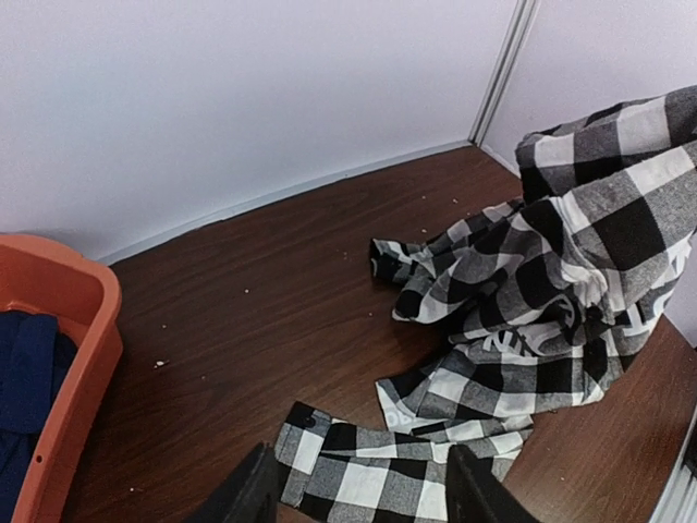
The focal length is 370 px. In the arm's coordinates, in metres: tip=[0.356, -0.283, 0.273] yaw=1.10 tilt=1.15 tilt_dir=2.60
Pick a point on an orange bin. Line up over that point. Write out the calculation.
Orange bin: pixel (47, 278)
Where the gripper would land: (315, 514)
Gap right in the picture ≈ -0.324 m
Gap up in the picture ≈ 0.174 m
Picture right, in the arm's axes = (cos(yaw), sin(yaw)) = (cos(1.10), sin(1.10)) = (0.454, 0.891)
Picture up, in the arm's axes = (-sin(yaw), cos(yaw)) = (-0.891, 0.454)
Move = gap right × picture right + gap up × picture up = -0.324 × (0.454, 0.891) + 0.174 × (-0.891, 0.454) = (-0.302, -0.210) m
Goal = tip + move = (0.356, -0.283) + (-0.302, -0.210) = (0.054, -0.493) m
Distance to move = √((-0.302)² + (-0.210)²) = 0.368 m
Lined up already (within 0.02 m)? 0.368 ≥ 0.02, so no
